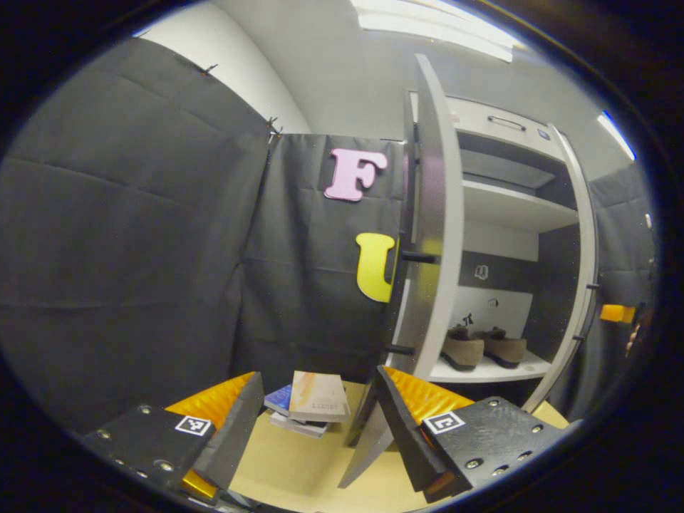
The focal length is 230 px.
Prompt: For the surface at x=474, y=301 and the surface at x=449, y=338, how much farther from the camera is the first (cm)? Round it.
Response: I'd say 9 cm.

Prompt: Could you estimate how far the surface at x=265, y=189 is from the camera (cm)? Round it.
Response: The surface at x=265, y=189 sits about 109 cm away.

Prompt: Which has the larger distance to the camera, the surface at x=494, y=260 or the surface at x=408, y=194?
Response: The farther one is the surface at x=494, y=260.

